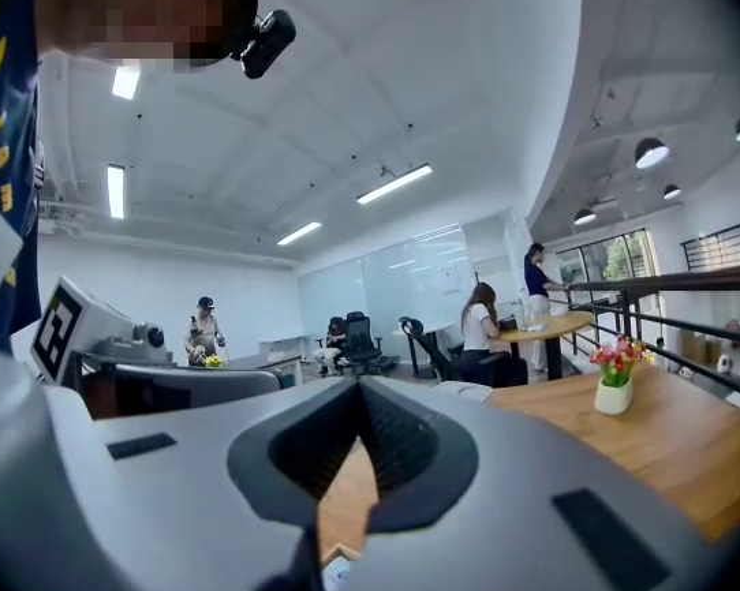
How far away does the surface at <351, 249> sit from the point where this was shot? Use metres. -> It's roughly 4.392 metres from the lens.
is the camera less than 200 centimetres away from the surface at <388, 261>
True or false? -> False
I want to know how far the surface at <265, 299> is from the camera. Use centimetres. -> It's roughly 461.7 centimetres from the lens.
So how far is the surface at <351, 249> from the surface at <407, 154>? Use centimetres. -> Roughly 221.1 centimetres.
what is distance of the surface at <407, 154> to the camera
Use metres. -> 3.038 metres, roughly.
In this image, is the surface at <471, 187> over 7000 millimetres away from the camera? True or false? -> False
